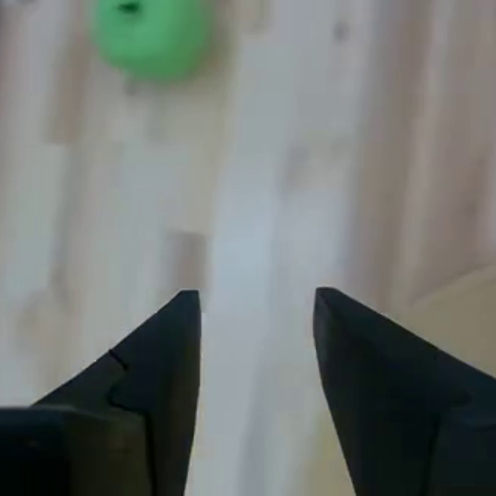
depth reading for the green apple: 12.2 inches.
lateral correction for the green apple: Left.
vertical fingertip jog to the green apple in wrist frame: 2.7 inches up.
